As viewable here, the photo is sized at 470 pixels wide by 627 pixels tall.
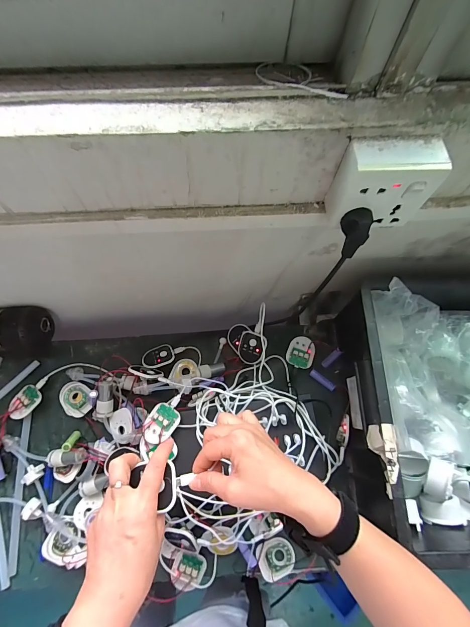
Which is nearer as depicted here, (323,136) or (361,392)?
(323,136)

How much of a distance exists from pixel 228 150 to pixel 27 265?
0.336m

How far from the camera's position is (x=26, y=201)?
32.4cm

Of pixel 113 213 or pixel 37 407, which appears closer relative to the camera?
pixel 113 213

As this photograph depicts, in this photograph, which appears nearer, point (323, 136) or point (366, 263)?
point (323, 136)

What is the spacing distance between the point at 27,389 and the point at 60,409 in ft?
0.226

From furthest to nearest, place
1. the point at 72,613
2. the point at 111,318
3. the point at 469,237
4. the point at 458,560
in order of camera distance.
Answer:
the point at 111,318, the point at 469,237, the point at 458,560, the point at 72,613

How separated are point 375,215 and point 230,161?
165 mm

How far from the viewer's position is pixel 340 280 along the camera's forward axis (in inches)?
22.91

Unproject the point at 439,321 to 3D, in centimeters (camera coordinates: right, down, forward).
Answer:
(33.1, 1.3, 48.2)

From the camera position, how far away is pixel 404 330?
493mm

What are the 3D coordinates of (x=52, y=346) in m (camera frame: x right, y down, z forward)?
(-0.357, 0.065, 0.584)

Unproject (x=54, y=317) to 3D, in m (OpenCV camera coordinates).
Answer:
(-0.362, 0.009, 0.598)

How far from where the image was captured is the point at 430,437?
41.8 centimetres

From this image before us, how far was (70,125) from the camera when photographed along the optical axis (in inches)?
10.10

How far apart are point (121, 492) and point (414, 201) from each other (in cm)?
40.9

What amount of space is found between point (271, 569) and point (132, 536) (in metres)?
0.312

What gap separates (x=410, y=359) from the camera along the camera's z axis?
0.479m

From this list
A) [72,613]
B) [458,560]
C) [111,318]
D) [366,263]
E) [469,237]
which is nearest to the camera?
[72,613]

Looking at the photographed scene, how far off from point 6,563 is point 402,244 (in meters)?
0.811

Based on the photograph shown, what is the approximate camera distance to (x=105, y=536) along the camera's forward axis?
0.272m

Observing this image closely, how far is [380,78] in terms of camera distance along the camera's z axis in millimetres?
266

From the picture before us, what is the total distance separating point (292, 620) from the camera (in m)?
1.016
